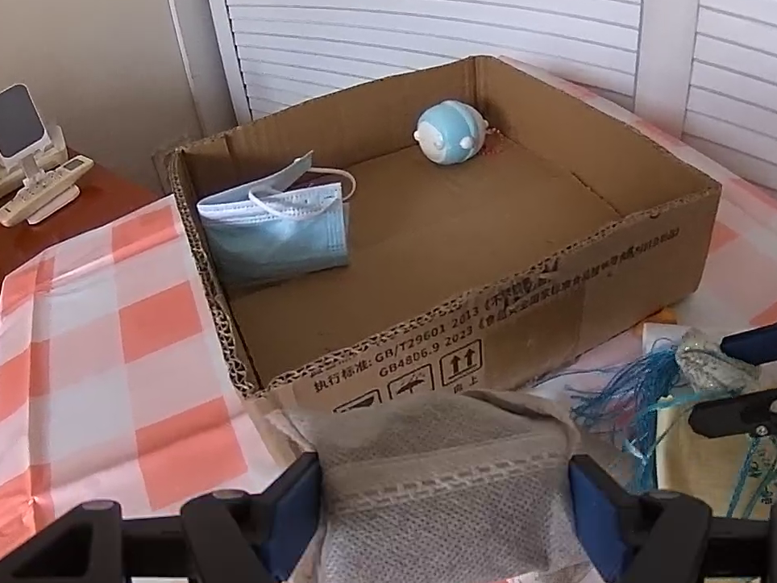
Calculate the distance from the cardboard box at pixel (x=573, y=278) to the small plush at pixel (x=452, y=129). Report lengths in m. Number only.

0.191

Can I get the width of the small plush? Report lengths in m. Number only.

0.049

